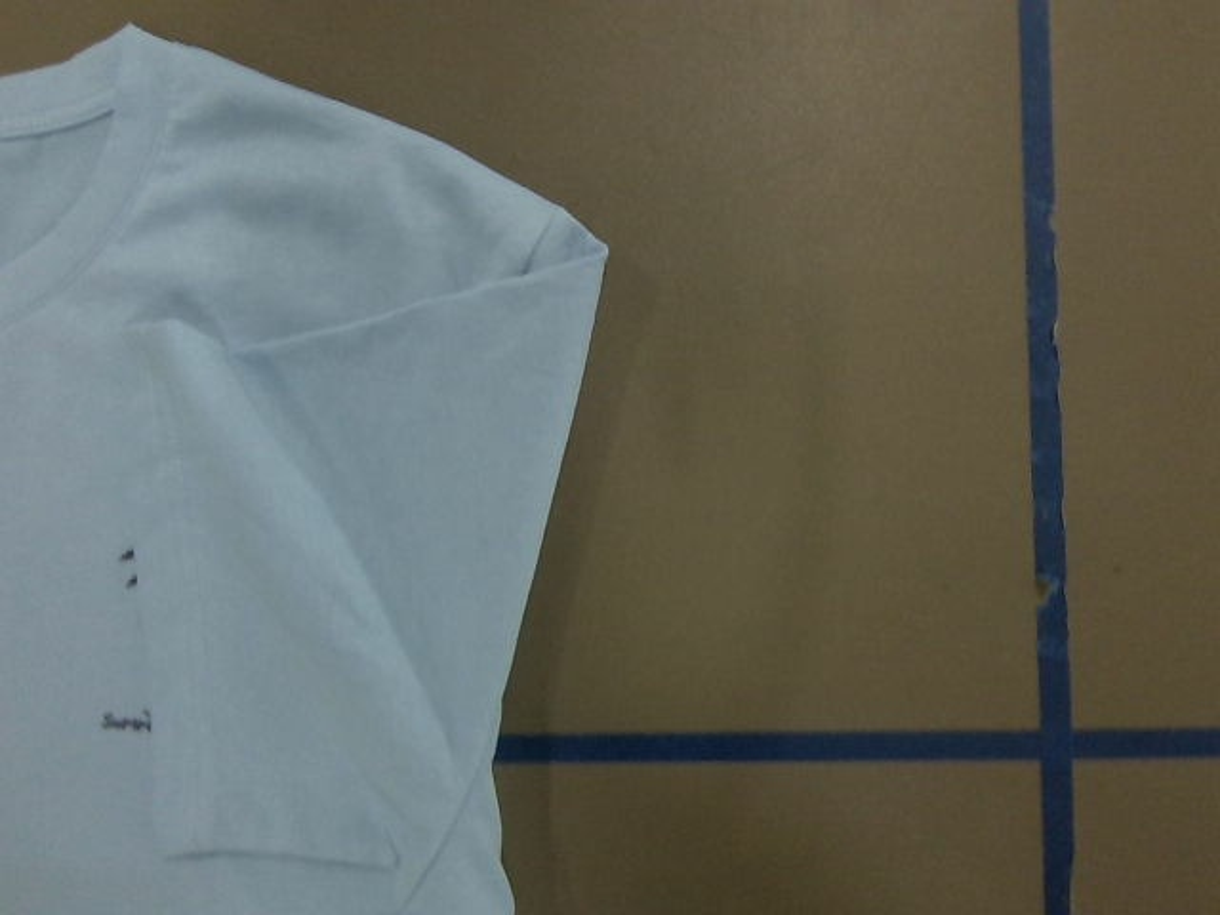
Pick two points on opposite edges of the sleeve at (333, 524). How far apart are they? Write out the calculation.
Real size ≈ 12.9 cm
Edge pixels: (165, 496), (535, 559)
Size in pixels = √((535 − 165)² + (559 − 496)²) = 375 px
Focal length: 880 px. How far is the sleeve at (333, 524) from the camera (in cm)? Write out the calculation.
Distance = focal length × real size ÷ size in pixels = 880 × 12.9 ÷ 375 = 30.3 cm
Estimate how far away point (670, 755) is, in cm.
29.0
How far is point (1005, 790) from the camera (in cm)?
28.4
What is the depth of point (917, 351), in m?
0.292
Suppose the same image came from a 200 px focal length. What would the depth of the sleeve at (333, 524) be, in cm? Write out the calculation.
Distance = focal length × real size ÷ size in pixels = 200 × 12.9 ÷ 375 = 6.9 cm
